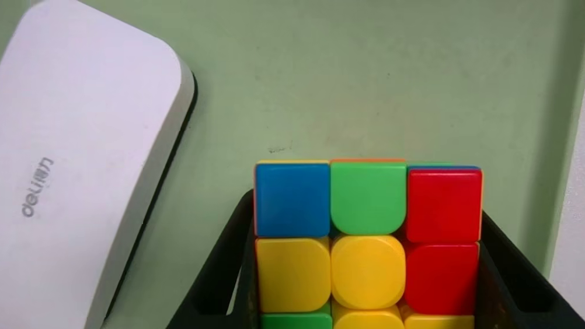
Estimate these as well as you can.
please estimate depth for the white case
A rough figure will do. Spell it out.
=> one hundred thirty-one millimetres
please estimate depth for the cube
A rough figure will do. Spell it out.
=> one hundred millimetres
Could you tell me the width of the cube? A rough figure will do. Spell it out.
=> twenty millimetres
